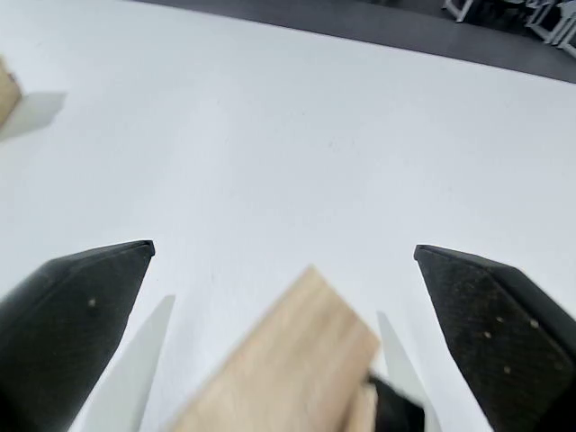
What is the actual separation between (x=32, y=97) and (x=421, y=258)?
28.5 centimetres

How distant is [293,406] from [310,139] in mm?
180

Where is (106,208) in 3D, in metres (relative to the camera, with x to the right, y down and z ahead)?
(-0.099, -0.013, 0.151)

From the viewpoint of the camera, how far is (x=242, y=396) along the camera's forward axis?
9.6cm

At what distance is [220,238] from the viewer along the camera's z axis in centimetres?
14.8

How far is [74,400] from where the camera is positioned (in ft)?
0.212

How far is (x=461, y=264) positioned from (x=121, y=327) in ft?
0.322

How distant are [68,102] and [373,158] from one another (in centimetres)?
23.5

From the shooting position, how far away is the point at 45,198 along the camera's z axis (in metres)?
0.151

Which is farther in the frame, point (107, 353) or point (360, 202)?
point (360, 202)

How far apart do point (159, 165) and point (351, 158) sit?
136mm

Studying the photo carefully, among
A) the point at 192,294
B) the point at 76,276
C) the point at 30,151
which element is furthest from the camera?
the point at 30,151

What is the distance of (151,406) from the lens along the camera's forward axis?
100 millimetres

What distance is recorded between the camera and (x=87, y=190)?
6.21 inches

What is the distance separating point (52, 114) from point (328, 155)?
0.201m

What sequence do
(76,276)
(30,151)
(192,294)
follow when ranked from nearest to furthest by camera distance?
1. (76,276)
2. (192,294)
3. (30,151)

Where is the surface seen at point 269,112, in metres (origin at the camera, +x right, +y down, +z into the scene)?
(-0.015, -0.101, 0.232)

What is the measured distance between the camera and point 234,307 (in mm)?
126

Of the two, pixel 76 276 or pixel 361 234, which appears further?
pixel 361 234

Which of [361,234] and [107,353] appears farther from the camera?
[361,234]

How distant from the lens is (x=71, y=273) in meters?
0.062

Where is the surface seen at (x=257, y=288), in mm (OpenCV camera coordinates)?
(-14, 28, 133)

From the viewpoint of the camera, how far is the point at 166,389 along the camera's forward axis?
0.104 metres
